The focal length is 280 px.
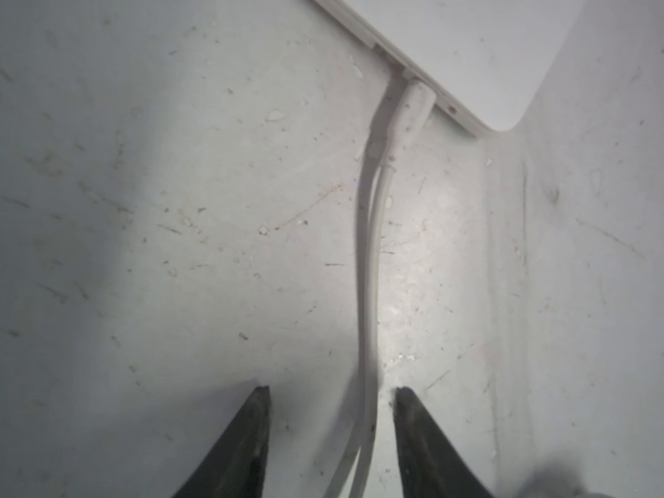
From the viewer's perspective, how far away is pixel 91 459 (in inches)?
3.63

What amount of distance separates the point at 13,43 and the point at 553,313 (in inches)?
8.16

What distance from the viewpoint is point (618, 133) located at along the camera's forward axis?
0.117m

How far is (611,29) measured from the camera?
113 millimetres

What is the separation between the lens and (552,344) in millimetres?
118

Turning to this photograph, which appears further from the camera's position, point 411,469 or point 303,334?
point 303,334

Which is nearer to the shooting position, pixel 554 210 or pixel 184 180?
pixel 184 180

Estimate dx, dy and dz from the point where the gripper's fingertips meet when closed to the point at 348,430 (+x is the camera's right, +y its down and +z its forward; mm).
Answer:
(4, 14, 10)

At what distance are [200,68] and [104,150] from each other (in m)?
0.038

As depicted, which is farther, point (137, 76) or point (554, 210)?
point (554, 210)

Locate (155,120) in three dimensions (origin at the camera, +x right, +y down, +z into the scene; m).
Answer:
(-0.056, -0.038, 0.089)

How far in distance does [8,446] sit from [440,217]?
15.8cm

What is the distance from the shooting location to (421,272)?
106 millimetres

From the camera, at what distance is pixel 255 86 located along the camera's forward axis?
93 millimetres

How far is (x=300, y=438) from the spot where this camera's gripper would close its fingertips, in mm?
21

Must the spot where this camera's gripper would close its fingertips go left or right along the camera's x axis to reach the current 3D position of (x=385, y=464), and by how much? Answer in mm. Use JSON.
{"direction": "right", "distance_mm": 19}

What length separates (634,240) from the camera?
0.122 meters

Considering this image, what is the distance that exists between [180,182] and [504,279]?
4.94 inches

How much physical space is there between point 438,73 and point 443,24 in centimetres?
1.7

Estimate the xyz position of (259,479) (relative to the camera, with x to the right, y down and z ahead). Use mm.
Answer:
(-21, 64, 83)

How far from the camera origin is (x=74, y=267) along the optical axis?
0.088 meters

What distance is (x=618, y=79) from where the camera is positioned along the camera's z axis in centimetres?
11.5

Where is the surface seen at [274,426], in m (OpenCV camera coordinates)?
(-0.021, 0.060, 0.101)

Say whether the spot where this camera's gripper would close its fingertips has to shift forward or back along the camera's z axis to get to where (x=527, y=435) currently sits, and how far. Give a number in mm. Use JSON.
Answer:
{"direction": "forward", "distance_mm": 23}
